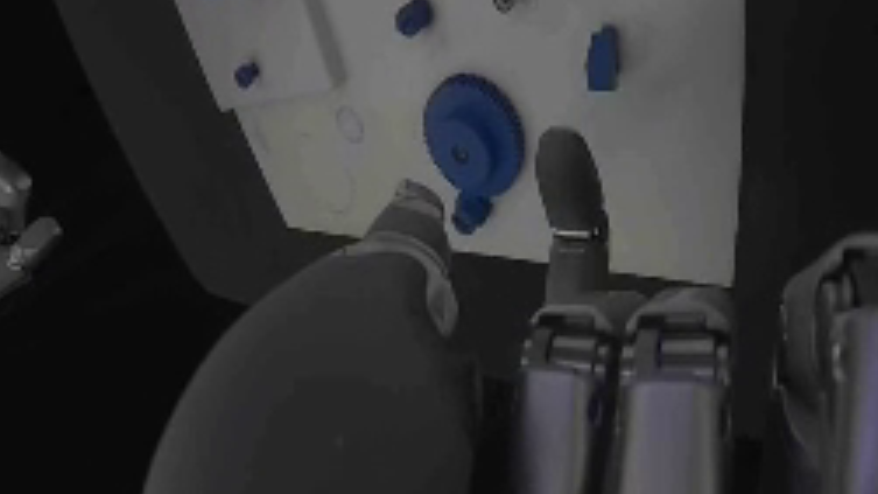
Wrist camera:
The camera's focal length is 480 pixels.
[INFO] the round blue knob at column 470, row 141 depth from viewpoint: 24.9 centimetres
[INFO] width across the round blue knob at column 470, row 141: 5.2 centimetres
